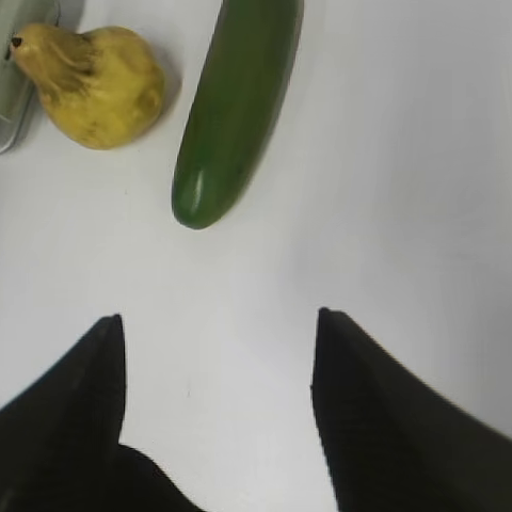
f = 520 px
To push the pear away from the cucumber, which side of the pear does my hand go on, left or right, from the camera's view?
Right.
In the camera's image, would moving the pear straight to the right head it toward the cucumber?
Yes.
